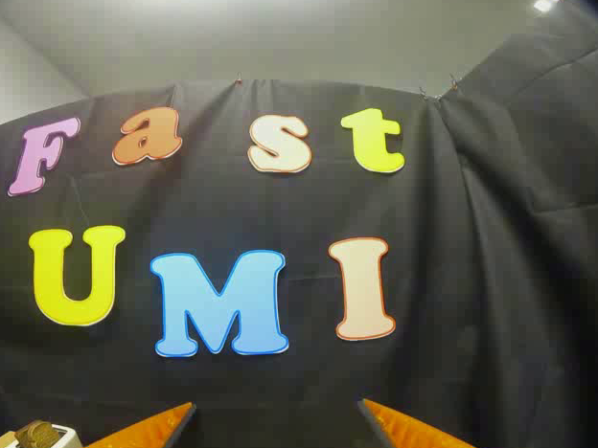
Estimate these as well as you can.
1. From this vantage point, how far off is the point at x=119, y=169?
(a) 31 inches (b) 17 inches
(a) 31 inches
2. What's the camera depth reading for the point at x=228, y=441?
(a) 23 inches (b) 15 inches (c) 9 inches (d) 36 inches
(a) 23 inches
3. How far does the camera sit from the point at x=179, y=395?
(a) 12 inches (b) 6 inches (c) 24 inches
(c) 24 inches
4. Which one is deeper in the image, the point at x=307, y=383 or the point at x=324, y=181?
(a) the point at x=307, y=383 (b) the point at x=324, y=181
(b) the point at x=324, y=181
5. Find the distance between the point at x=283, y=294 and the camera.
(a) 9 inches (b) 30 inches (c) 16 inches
(b) 30 inches
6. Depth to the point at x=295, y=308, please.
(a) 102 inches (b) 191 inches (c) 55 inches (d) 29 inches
(d) 29 inches
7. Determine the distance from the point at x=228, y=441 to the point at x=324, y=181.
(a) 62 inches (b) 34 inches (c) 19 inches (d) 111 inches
(b) 34 inches
